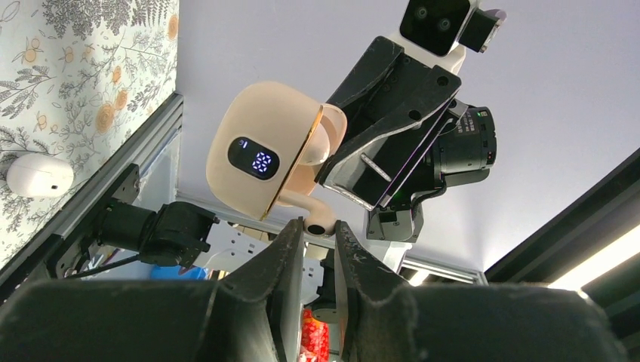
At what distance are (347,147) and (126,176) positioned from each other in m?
0.451

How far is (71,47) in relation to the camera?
1.013ft

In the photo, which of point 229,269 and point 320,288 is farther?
point 320,288

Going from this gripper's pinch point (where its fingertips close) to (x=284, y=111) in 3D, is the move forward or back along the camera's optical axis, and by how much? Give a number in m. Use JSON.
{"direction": "back", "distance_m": 0.035}

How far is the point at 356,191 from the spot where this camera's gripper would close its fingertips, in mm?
66

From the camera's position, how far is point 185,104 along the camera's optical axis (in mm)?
691

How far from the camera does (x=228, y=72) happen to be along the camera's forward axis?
0.641 metres

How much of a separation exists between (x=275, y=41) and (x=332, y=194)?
373 millimetres

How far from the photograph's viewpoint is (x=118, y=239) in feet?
1.449

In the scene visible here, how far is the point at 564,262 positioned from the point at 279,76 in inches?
84.17

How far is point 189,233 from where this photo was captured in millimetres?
445

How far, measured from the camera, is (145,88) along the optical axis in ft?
1.607

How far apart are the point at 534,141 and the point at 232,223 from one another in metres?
0.749

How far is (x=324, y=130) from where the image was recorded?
12.7 centimetres

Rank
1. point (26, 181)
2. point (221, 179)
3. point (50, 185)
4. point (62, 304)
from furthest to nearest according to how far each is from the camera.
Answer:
point (50, 185)
point (26, 181)
point (221, 179)
point (62, 304)

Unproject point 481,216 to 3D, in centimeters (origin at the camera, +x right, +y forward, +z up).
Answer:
(41.8, 84.6, -8.3)

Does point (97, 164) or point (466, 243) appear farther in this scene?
point (466, 243)

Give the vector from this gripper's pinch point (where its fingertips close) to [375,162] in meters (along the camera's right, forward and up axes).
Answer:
(0.037, 0.059, 0.033)

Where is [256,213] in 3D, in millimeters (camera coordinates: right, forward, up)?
(-26, 129, -11)

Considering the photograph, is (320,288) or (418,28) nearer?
(418,28)

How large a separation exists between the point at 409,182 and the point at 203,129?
0.554m

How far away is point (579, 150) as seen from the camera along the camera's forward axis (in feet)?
2.288

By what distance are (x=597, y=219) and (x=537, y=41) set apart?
5.848 feet

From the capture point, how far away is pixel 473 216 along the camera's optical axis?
0.851m

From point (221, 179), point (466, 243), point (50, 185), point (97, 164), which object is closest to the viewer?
point (221, 179)

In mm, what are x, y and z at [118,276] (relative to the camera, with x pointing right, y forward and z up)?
(-370, 585, -167)

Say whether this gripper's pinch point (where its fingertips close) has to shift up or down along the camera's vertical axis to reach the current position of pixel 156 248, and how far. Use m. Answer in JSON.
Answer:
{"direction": "down", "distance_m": 0.067}
